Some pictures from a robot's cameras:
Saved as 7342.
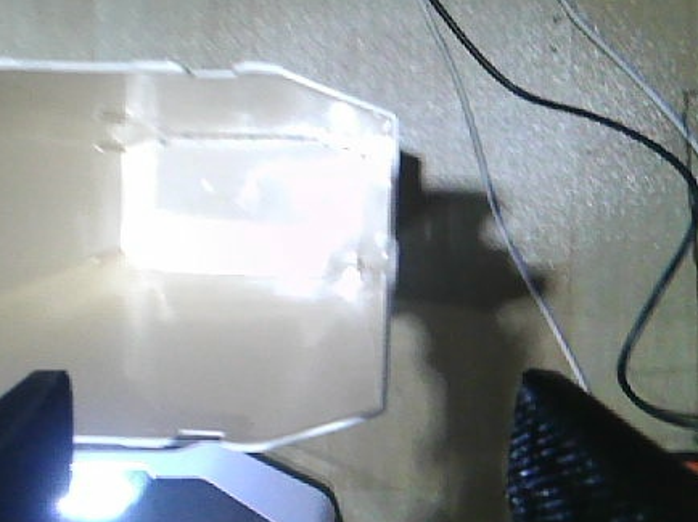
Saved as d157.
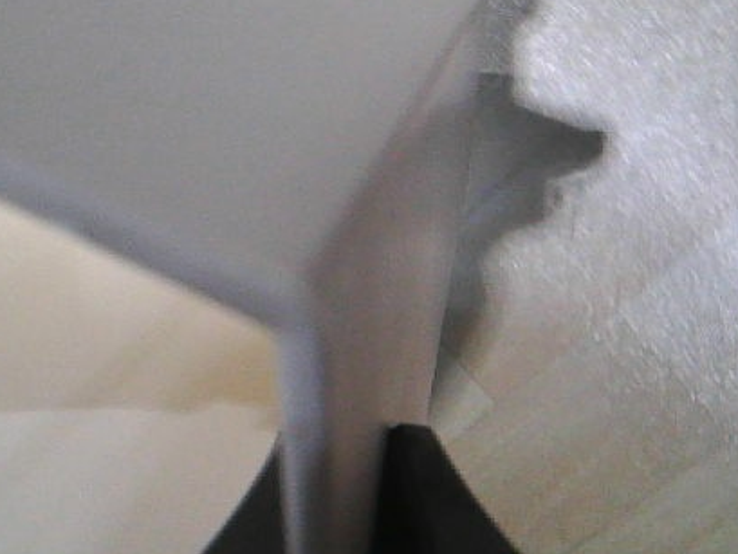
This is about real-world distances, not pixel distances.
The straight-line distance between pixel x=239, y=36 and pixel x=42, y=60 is 2.8 cm.
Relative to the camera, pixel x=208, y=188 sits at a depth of 7.1 cm.
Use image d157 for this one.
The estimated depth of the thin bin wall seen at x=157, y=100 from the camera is 8.4 cm.
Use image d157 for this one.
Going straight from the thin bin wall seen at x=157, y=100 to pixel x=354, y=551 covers 5.7 cm.
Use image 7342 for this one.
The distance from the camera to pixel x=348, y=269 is 80.0 cm.
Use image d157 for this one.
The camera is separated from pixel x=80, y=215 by 6.5 cm.
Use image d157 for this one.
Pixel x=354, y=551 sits 10.7 cm from the camera.
